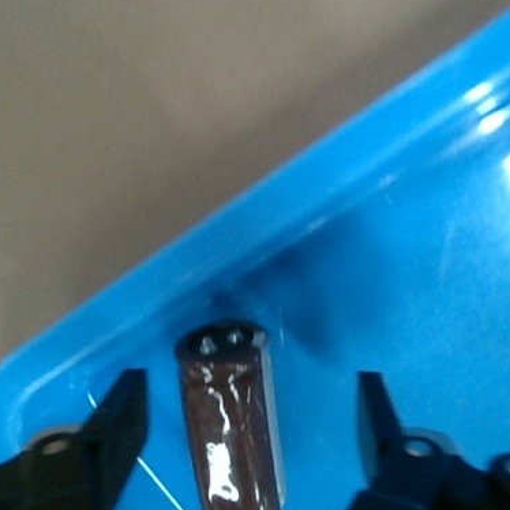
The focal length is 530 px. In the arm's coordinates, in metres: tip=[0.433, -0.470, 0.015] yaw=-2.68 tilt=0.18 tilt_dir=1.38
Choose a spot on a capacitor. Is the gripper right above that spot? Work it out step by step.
Capacitor: at (232, 423)
Where the gripper would land: (250, 414)
Gap right in the picture: about -0.002 m
Gap up in the picture: about 0.009 m
Picture right, in the arm's axes = (cos(yaw), sin(yaw)) = (cos(-2.68), sin(-2.68)) = (-0.895, -0.445)
Picture up, in the arm's axes = (-sin(yaw), cos(yaw)) = (0.445, -0.895)
Move = gap right * picture right + gap up * picture up = -0.002 * (-0.895, -0.445) + 0.009 * (0.445, -0.895) = (0.006, -0.007) m
Goal = tip + move = (0.433, -0.470) + (0.006, -0.007) = (0.439, -0.477) m
Length of the move = sqrt(0.006^2 + (-0.007)^2) = 0.009 m
Lined up (within 0.02 m)? 0.009 < 0.02, so yes
